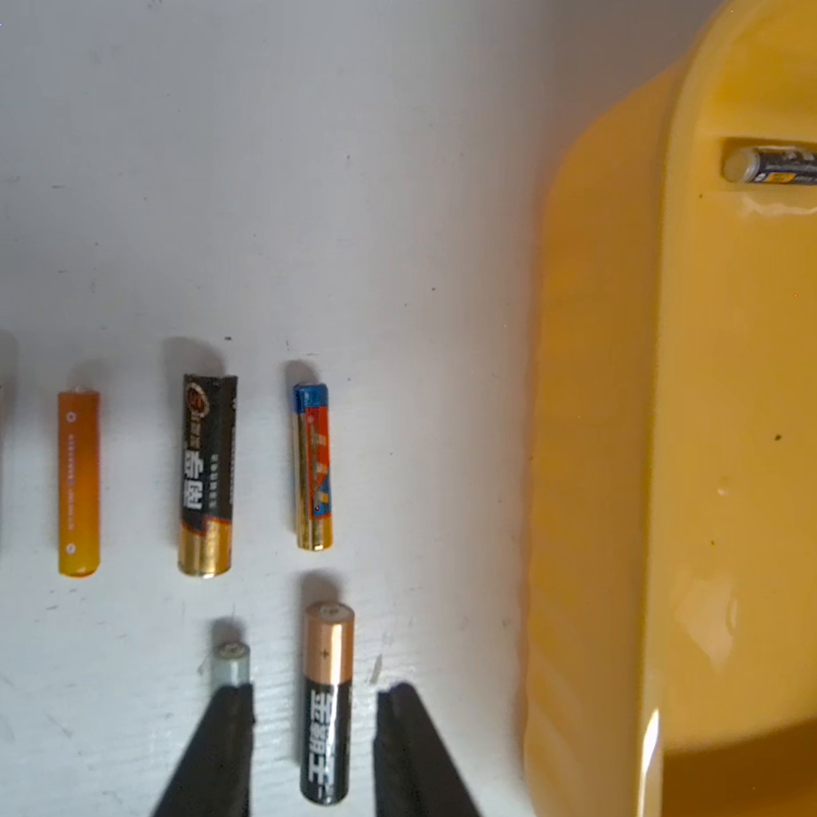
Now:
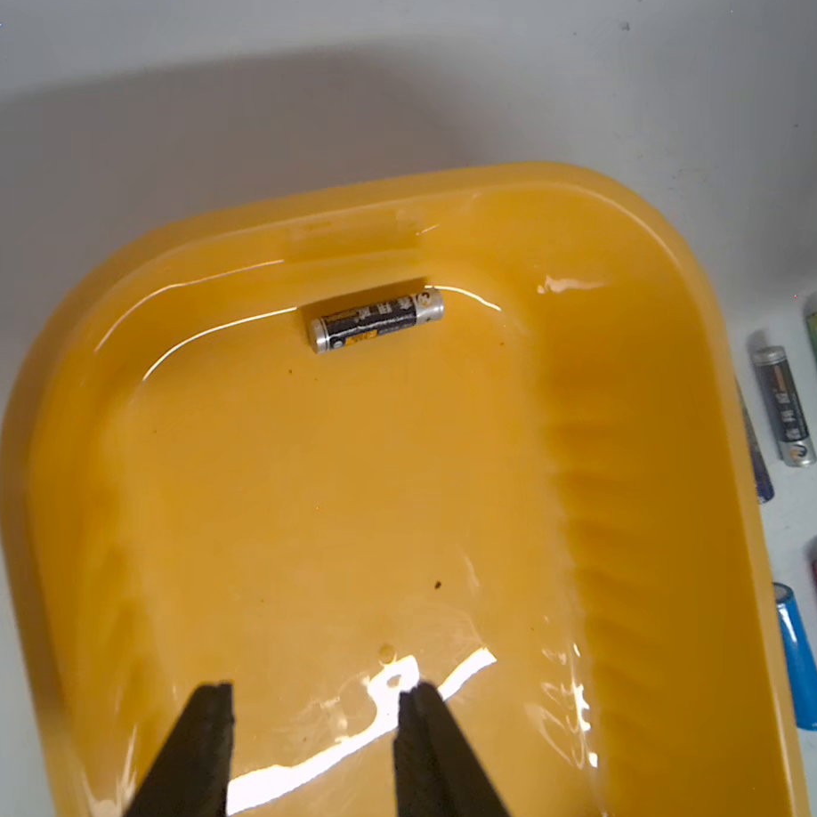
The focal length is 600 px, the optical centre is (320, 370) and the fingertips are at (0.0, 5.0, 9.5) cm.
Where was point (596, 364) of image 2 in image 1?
out of view
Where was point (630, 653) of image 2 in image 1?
out of view
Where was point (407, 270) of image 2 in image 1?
[813, 129]
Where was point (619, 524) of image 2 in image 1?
out of view
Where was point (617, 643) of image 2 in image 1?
out of view
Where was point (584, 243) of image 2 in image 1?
out of view
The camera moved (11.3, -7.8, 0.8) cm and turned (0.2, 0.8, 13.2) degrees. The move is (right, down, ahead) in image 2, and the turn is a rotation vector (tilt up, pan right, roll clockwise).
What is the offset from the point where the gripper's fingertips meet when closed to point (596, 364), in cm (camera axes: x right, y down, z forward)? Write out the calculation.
Match in image 1: out of view, so can't triangulate
Estimated depth ~ 18.0 cm
Right of the camera = (x - centre x) * depth / focal length = (596 - 320) * 18.0 / 600 = 8.3 cm
Down from the camera = (y - centre y) * depth / focal length = (364 - 370) * 18.0 / 600 = -0.2 cm
From the fingertips = (right, down, depth) - fingertips = (8.3, -0.2, 18.0) - (0.0, 5.0, 9.5) = (8.3, -5.2, 8.5) cm
Between the fingers? no
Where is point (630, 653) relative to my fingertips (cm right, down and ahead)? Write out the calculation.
Match in image 1: out of view, so can't triangulate
Estimated depth ~ 18.9 cm
Right of the camera ~ 9.8 cm
Down from the camera ~ 8.4 cm
From the fingertips = (right, down, depth) - fingertips = (9.8, 8.4, 18.9) - (0.0, 5.0, 9.5) = (9.8, 3.4, 9.4) cm
Between the fingers? no
